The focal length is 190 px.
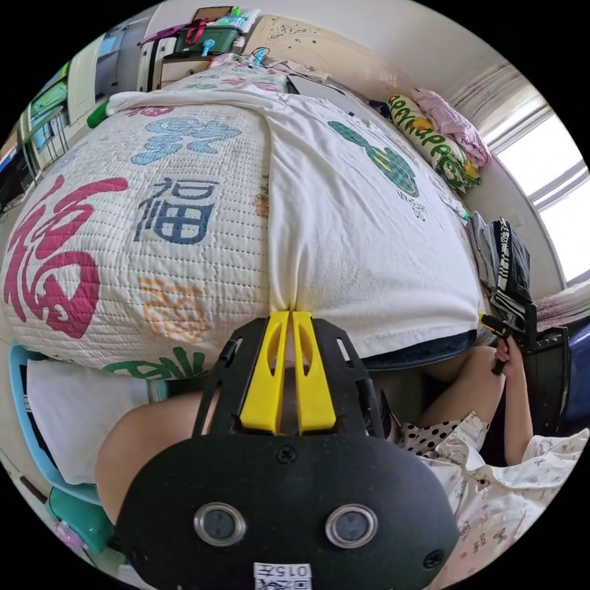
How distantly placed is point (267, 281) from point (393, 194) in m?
0.364

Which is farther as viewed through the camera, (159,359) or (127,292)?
(159,359)

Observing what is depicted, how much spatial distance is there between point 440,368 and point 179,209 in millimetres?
912

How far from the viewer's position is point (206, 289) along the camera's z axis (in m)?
0.167

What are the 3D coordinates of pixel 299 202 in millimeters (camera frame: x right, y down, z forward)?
(6, -118, 225)

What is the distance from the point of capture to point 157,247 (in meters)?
0.149

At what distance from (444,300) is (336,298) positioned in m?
0.274

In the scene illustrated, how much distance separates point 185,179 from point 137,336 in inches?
7.74

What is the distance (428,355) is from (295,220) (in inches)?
12.01

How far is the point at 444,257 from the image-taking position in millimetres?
366

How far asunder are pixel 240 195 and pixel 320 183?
0.424ft

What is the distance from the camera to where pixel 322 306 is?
19.6 centimetres

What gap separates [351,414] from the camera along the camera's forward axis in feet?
0.195

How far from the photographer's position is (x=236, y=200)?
197 millimetres

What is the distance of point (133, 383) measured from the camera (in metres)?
0.275

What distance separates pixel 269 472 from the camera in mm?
37

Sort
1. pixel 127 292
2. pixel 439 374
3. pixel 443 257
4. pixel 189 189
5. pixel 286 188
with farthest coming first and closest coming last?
pixel 439 374, pixel 443 257, pixel 286 188, pixel 189 189, pixel 127 292

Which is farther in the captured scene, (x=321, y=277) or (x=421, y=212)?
(x=421, y=212)

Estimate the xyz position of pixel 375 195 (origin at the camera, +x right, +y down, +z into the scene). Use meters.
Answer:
(0.153, -0.191, 0.310)

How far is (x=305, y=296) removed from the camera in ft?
0.620

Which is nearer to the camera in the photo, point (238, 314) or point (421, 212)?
point (238, 314)

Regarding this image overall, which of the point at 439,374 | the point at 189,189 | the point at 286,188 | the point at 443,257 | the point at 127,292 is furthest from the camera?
the point at 439,374

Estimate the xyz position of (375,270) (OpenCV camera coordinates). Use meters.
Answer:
(0.109, -0.034, 0.238)
